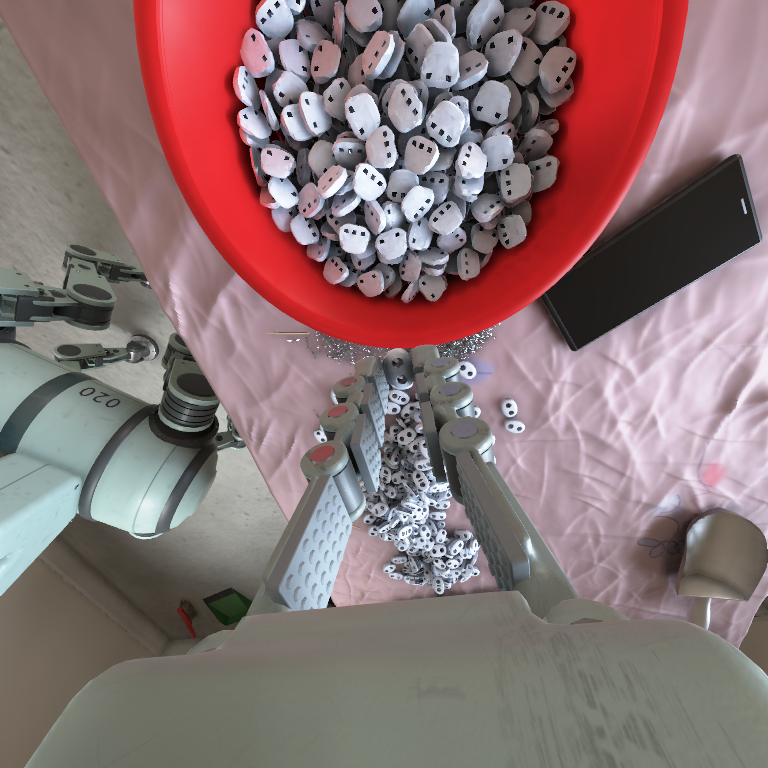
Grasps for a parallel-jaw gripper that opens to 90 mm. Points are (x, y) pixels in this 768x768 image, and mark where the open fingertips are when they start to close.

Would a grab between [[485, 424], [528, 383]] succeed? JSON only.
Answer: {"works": true}

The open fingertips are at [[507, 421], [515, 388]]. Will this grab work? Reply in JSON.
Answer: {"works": false, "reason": "blocked"}

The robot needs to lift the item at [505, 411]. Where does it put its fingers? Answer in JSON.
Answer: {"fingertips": [[489, 406], [526, 404]]}

